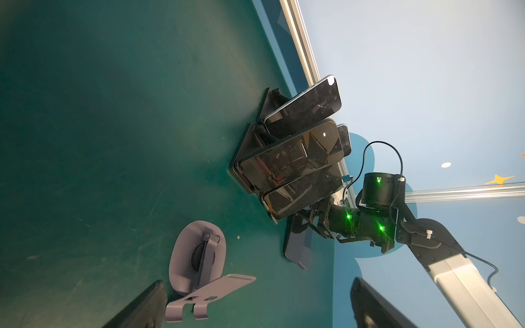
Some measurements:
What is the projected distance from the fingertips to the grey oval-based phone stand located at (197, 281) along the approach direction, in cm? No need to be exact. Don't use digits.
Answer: eight centimetres
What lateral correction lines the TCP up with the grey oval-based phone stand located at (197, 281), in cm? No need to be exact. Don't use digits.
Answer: left seven centimetres
